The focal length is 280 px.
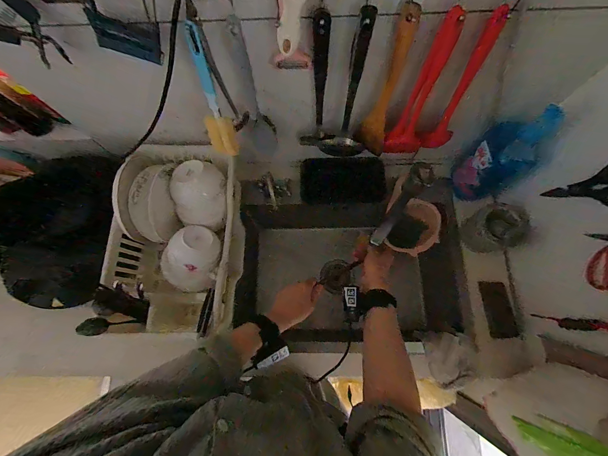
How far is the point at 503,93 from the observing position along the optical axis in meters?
0.60

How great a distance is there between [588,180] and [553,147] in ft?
0.31

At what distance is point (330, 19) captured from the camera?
381 mm

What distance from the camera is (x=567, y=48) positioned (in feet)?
1.64

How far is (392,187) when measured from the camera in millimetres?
755

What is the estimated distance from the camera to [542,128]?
56.4cm

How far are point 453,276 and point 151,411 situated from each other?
0.70 metres

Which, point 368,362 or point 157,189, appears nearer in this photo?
point 368,362

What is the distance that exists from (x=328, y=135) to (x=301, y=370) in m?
0.49

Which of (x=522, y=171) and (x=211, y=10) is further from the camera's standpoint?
(x=522, y=171)

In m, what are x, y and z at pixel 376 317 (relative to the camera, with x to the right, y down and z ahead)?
(0.134, 0.164, 0.515)

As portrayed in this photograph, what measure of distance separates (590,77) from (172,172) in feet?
2.63

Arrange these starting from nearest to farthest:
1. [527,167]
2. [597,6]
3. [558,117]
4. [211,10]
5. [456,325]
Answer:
1. [211,10]
2. [597,6]
3. [558,117]
4. [527,167]
5. [456,325]

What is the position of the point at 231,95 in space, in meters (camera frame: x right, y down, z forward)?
(-0.126, -0.229, 0.485)

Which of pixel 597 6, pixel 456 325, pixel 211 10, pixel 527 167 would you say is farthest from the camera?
pixel 456 325

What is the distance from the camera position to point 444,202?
0.74 meters

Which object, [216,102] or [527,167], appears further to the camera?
[527,167]

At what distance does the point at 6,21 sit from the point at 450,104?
2.153 ft

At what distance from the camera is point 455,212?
2.391 feet

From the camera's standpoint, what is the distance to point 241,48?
409 mm

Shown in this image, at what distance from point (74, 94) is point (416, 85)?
0.65 m

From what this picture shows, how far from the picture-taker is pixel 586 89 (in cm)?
49.1

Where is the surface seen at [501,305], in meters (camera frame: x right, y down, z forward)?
(0.457, 0.180, 0.649)
